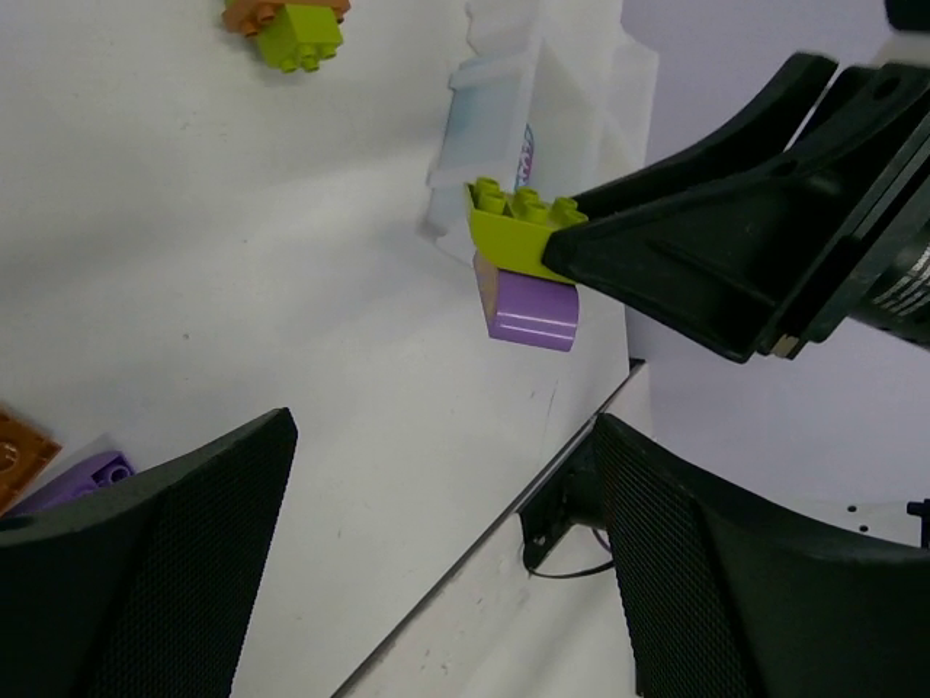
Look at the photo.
**Question:** how far till the fingertips are even with the lime green brick located at (512, 224)
(Unit: millimetres) No need to be exact.
**Answer:** 78

**Question:** Are you pointing at the lime green brick located at (512, 224) closely enough that the miss is under 9 mm? Answer yes or no.
**Answer:** no

